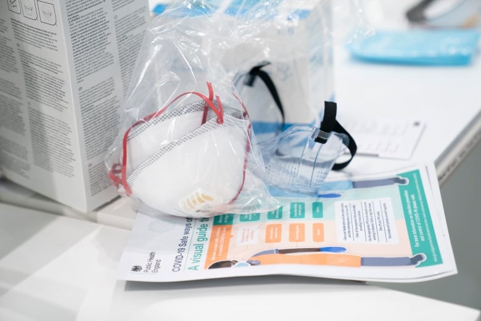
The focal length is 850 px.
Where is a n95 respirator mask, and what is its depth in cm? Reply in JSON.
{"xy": [192, 160], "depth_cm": 75.7}
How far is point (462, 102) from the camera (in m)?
1.01
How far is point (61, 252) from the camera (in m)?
0.79
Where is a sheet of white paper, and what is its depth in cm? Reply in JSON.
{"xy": [385, 136], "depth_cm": 94.4}
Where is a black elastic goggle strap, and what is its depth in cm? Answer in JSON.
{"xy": [336, 128], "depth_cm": 82.5}
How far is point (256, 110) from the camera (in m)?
0.92
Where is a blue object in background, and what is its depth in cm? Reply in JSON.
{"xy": [419, 47], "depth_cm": 116.2}
